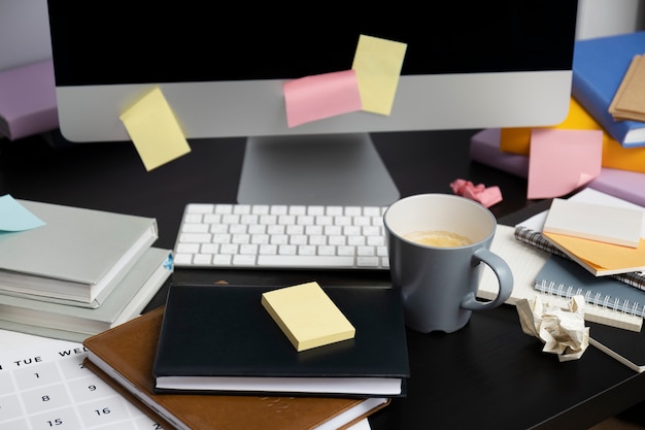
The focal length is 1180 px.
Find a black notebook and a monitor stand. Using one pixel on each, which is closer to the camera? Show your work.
Black notebook: pixel (267, 355), depth ≈ 98.6 cm
Monitor stand: pixel (314, 170), depth ≈ 131.9 cm
Comparison: 98.6 < 131.9
Answer: black notebook
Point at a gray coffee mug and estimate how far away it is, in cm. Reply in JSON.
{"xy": [441, 265], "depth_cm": 103.8}
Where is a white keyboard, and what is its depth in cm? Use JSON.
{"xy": [281, 237], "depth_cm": 119.0}
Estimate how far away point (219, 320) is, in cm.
102.9
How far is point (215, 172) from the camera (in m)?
1.373
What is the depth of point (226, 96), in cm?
121.6
